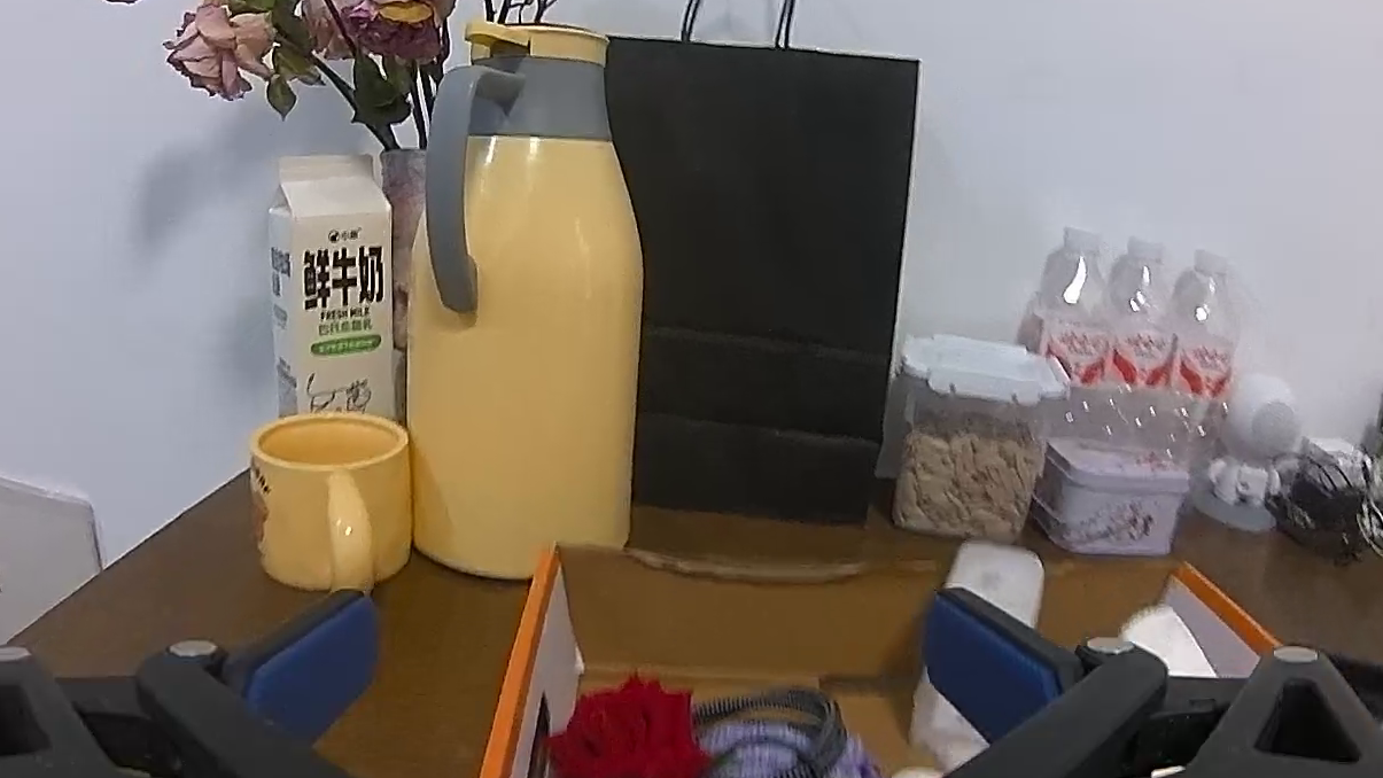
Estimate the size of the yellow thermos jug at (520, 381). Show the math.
Real size ≈ 31.0 cm
Edge pixels: (510, 578), (539, 27)
Size in the image = √((539 − 510)² + (578 − 27)²) = 552 px
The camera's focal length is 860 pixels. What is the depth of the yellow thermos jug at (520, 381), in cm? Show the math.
Depth = focal length × real size / size in the image = 860 × 31.0 / 552 = 48.3 cm
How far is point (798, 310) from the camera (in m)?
0.57
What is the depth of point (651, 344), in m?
0.59
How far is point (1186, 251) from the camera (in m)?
0.63
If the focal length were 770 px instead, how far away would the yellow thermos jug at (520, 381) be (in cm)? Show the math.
Depth = focal length × real size / size in the image = 770 × 31.0 / 552 = 43.2 cm
